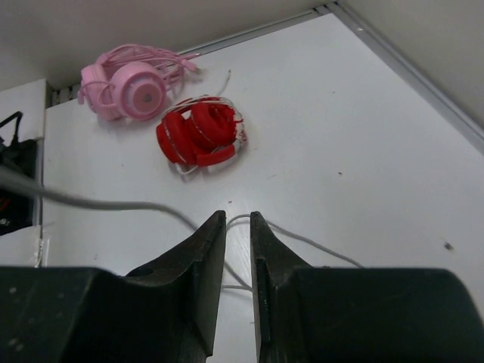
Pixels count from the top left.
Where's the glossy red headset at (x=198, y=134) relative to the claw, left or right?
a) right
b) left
b

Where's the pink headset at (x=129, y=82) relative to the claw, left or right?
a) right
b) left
b

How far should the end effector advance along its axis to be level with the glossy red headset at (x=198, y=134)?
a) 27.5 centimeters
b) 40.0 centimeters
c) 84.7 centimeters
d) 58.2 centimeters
a

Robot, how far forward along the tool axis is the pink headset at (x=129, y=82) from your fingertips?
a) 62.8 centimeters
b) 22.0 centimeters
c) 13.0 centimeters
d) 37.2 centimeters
d

